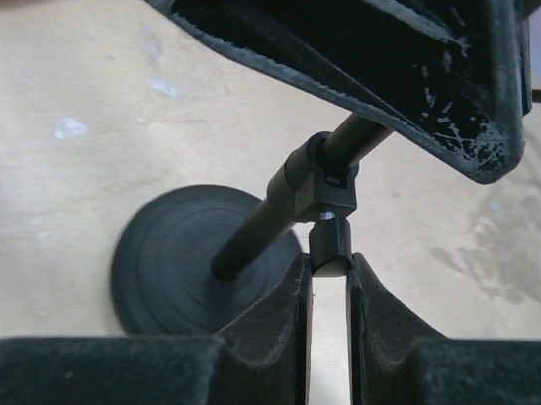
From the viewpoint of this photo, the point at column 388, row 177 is 34.6 cm away.
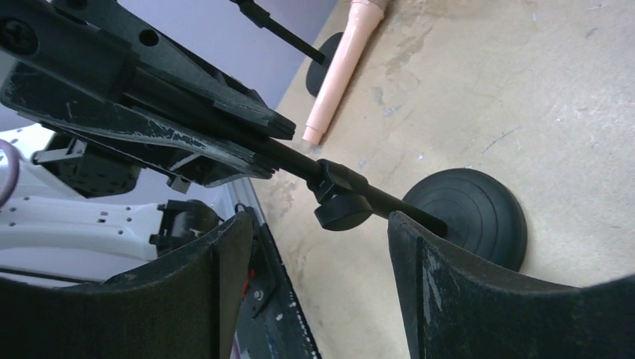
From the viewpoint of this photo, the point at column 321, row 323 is 35.5 cm away.
